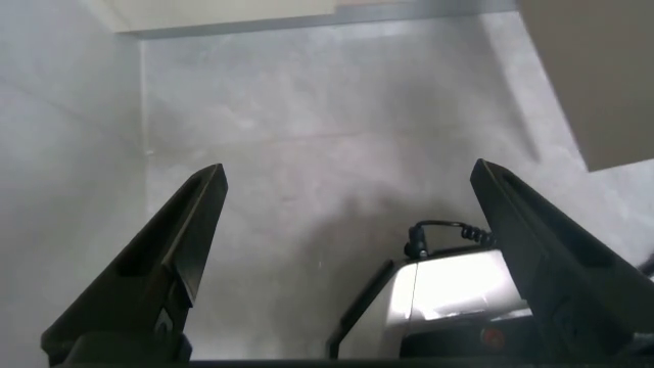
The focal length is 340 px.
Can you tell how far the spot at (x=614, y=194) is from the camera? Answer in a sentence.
The spot at (x=614, y=194) sits 29 inches from the camera.

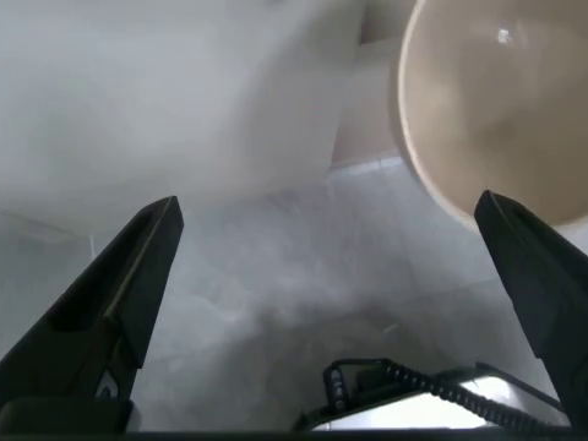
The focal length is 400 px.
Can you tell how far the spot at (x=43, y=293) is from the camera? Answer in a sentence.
The spot at (x=43, y=293) sits 22 inches from the camera.

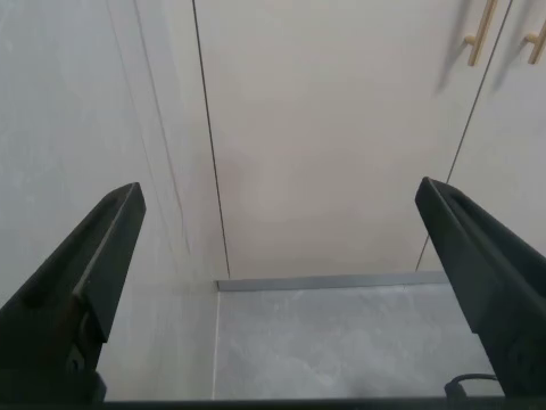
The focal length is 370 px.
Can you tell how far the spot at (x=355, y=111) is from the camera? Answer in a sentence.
The spot at (x=355, y=111) sits 21 inches from the camera.

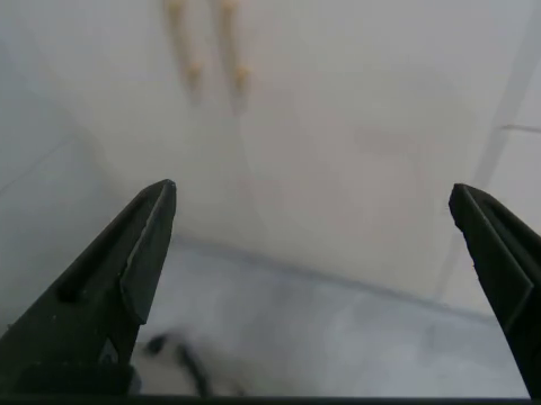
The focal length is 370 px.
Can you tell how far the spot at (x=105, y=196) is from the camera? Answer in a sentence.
The spot at (x=105, y=196) sits 40 inches from the camera.

